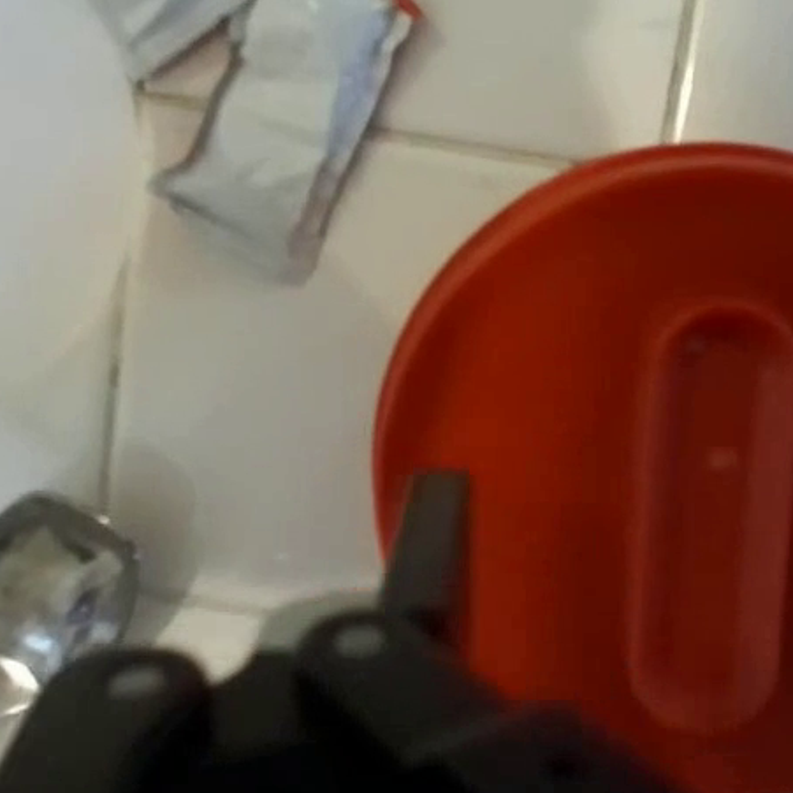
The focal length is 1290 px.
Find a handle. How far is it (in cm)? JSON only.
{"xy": [721, 400], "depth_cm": 20.8}
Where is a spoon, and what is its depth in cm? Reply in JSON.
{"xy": [41, 593], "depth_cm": 27.2}
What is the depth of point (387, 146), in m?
0.274
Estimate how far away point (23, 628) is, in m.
0.276
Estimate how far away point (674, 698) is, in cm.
21.7
